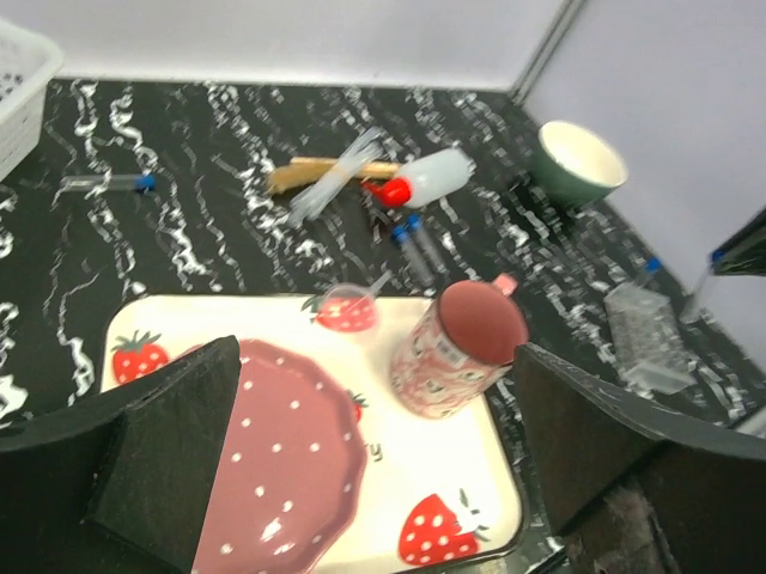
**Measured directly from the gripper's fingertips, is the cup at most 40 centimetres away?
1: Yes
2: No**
1: Yes

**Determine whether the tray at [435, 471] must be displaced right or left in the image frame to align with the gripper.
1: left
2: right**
1: left

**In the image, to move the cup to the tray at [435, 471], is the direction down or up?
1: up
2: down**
2: down

